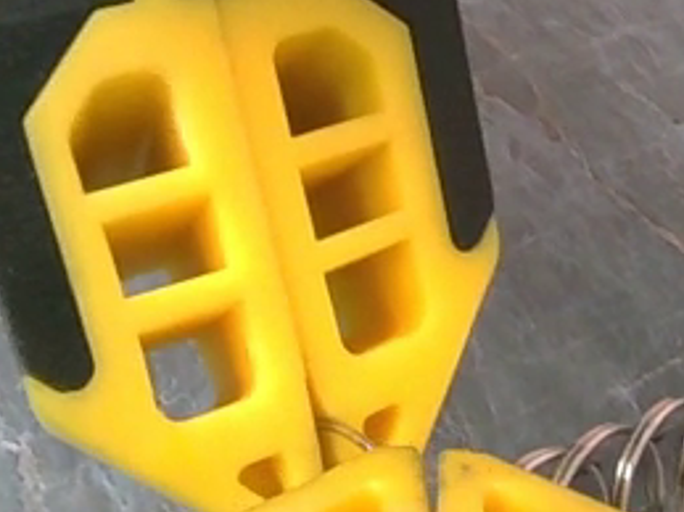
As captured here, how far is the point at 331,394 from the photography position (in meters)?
0.110

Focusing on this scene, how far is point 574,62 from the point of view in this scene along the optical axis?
33.4cm

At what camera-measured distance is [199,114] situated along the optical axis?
3.91 inches

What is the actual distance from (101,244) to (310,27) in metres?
0.029

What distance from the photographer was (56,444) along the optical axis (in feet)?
0.864

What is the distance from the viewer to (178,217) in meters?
0.103

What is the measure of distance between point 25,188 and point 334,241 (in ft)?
0.100

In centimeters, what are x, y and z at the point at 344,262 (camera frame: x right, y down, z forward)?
(0.0, 0.0, 10.8)

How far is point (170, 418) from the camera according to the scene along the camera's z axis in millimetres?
105

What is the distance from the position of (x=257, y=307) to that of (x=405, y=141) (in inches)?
0.90

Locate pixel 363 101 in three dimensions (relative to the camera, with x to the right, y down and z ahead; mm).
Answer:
(2, -17, 110)

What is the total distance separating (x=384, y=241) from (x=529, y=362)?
0.174 meters

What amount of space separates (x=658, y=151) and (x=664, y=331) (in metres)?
0.064

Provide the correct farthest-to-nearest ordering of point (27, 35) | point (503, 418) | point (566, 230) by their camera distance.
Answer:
1. point (566, 230)
2. point (503, 418)
3. point (27, 35)

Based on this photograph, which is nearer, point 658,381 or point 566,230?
point 658,381

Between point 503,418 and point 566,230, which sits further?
point 566,230

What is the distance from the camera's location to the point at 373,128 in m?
0.107

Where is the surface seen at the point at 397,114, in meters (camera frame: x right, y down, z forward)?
(0.006, -0.015, 0.108)

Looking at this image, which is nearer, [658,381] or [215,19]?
[215,19]

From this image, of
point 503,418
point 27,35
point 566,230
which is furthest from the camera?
point 566,230

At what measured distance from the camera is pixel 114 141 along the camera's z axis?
0.347ft

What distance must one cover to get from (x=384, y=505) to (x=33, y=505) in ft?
0.624

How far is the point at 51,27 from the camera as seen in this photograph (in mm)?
93
